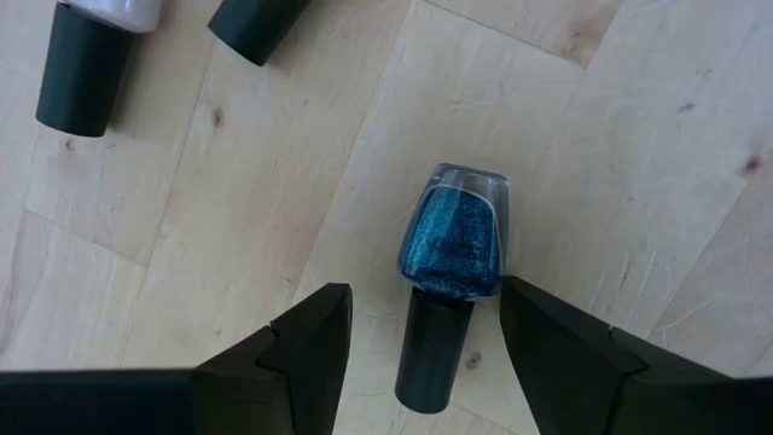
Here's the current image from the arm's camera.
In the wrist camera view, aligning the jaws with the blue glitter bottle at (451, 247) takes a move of 0 cm right and 2 cm up.
